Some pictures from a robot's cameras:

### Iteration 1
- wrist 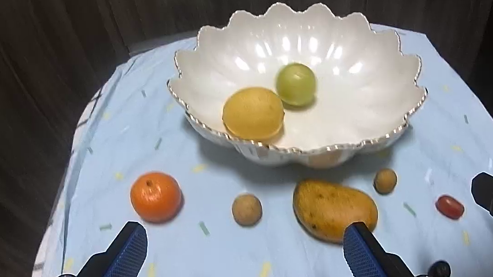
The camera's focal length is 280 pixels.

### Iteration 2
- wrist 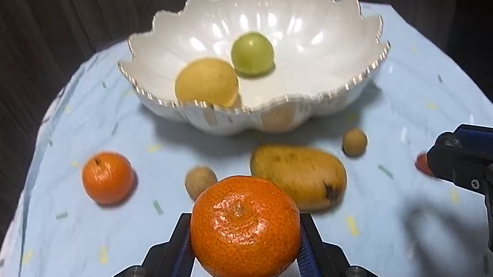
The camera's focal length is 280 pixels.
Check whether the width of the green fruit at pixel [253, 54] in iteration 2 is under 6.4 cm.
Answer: Yep
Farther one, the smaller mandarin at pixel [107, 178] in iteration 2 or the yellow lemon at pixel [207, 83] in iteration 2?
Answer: yellow lemon
